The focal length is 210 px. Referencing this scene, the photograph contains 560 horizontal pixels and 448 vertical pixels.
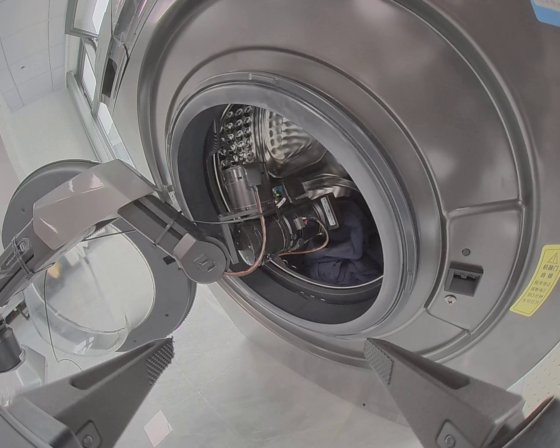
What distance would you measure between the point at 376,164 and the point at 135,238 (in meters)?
0.365

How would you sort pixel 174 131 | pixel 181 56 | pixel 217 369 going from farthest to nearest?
pixel 217 369, pixel 174 131, pixel 181 56

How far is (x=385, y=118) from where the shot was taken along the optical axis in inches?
3.64

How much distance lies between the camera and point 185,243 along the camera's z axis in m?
0.216

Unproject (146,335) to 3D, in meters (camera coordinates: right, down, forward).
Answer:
(-0.304, 0.255, 0.376)

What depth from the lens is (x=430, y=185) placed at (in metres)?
0.096

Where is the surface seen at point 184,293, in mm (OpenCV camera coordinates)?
(-190, 140, 374)

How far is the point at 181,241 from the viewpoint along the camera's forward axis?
21.6cm

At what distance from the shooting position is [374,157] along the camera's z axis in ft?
0.343

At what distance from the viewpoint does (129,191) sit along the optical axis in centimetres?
19.1

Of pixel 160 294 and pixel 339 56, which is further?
pixel 160 294

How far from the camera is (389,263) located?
0.133m

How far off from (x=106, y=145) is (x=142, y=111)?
145.14 inches

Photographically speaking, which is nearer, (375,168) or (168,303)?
(375,168)

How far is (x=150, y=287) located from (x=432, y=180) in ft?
1.436

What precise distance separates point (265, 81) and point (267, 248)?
178mm

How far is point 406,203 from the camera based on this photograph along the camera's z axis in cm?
10.8

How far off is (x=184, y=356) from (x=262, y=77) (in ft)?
2.670

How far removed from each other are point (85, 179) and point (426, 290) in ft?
1.089

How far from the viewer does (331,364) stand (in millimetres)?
288

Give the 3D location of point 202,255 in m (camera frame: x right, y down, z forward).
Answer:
(-0.088, 0.035, 0.223)

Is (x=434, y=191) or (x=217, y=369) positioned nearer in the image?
(x=434, y=191)

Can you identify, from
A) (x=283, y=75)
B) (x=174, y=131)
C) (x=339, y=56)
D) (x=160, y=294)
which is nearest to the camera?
(x=339, y=56)
